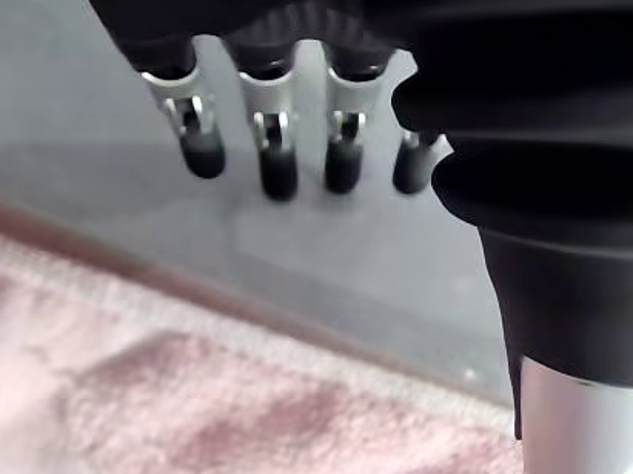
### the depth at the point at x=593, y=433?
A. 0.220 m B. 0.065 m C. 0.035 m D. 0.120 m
B.

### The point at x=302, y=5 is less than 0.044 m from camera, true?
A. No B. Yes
A.

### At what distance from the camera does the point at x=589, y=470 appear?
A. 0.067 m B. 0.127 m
A.

